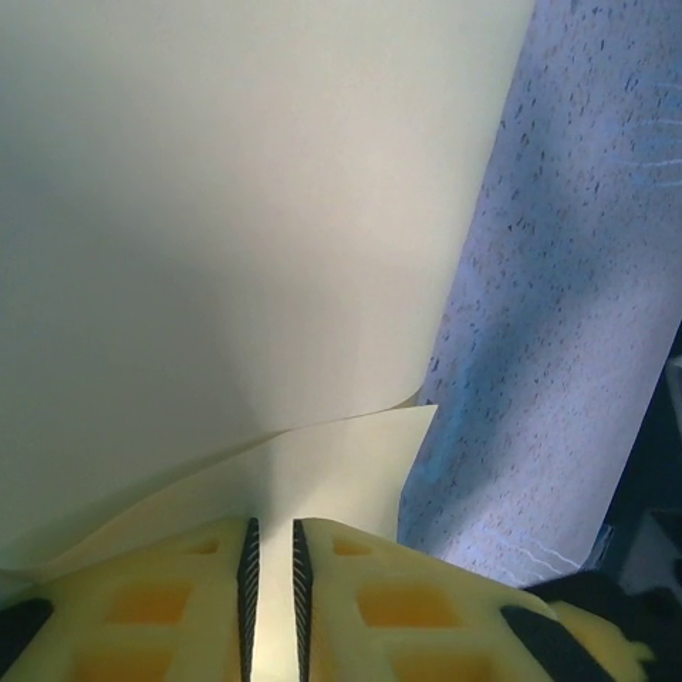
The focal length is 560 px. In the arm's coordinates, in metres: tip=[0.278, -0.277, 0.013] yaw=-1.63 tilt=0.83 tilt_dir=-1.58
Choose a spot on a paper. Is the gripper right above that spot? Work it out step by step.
Paper: pixel (199, 206)
Going straight down, the gripper lands at: (254, 529)
Gap right in the picture ≈ -0.007 m
Gap up in the picture ≈ 0.057 m
Picture right, in the arm's axes = (cos(yaw), sin(yaw)) = (cos(-1.63), sin(-1.63)) = (-0.059, -0.998)
Picture up, in the arm's axes = (-sin(yaw), cos(yaw)) = (0.998, -0.059)
Move = gap right * picture right + gap up * picture up = -0.007 * (-0.059, -0.998) + 0.057 * (0.998, -0.059) = (0.057, 0.004) m
Goal = tip + move = (0.278, -0.277) + (0.057, 0.004) = (0.335, -0.273) m
Length of the move = sqrt(0.057^2 + 0.004^2) = 0.057 m
Lined up (within 0.02 m)? 0.057 >= 0.02, so no
